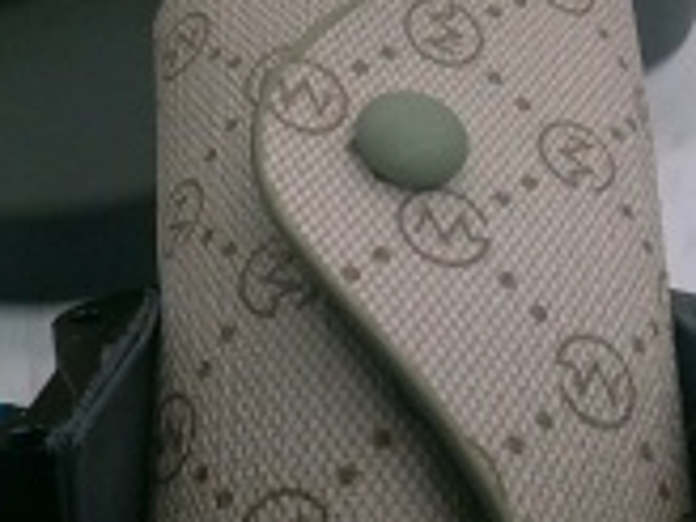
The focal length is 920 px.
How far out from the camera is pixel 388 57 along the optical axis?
9.4 cm

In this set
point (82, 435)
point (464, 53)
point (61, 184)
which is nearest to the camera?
point (82, 435)

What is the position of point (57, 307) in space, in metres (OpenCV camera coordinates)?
(-0.066, 0.011, 0.207)

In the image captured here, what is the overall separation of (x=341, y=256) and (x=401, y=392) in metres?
0.01

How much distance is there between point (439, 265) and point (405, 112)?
0.60 inches

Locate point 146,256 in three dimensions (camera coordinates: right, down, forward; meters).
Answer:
(-0.044, -0.001, 0.202)

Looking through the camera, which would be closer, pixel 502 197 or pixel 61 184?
pixel 502 197

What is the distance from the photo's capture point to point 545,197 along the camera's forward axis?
9.1 cm

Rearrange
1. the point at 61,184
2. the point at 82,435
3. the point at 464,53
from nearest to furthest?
the point at 82,435 < the point at 464,53 < the point at 61,184

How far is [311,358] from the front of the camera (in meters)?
0.08

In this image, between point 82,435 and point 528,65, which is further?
point 528,65

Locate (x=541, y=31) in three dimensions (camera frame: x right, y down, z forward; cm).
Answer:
(2.0, -2.4, 10.1)

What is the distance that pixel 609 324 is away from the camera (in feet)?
0.29

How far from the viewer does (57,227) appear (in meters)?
0.19

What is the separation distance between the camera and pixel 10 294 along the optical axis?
0.20m

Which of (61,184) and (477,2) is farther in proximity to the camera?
(61,184)

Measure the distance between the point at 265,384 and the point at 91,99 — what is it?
0.20 m

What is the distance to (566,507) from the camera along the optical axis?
7.7 centimetres

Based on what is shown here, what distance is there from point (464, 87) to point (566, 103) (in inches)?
0.44

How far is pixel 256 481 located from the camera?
7.9cm

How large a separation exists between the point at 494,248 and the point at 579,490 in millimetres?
23

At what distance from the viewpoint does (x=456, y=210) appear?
87mm
